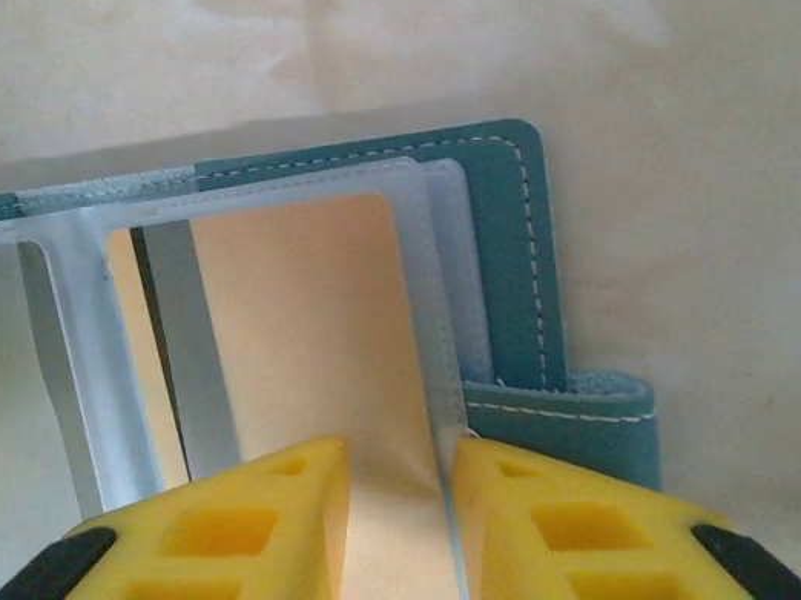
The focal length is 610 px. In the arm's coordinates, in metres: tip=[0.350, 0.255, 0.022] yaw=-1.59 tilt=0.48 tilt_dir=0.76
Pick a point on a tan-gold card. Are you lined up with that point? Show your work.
Tan-gold card: pixel (301, 324)
Spot straight below the gripper: (417, 460)
Offset right in the picture ~ -0.018 m
Offset up in the picture ~ 0.022 m
Picture right, in the arm's axes = (cos(yaw), sin(yaw)) = (cos(-1.59), sin(-1.59)) = (-0.019, -1.000)
Picture up, in the arm's axes = (-sin(yaw), cos(yaw)) = (1.000, -0.019)
Move = offset right * picture right + offset up * picture up = -0.018 * (-0.019, -1.000) + 0.022 * (1.000, -0.019) = (0.022, 0.018) m
Goal = tip + move = (0.350, 0.255) + (0.022, 0.018) = (0.372, 0.273) m
Distance to move = sqrt(0.022**2 + 0.018**2) = 0.028 m
Lined up (within 0.02 m)? 0.028 >= 0.02, so no
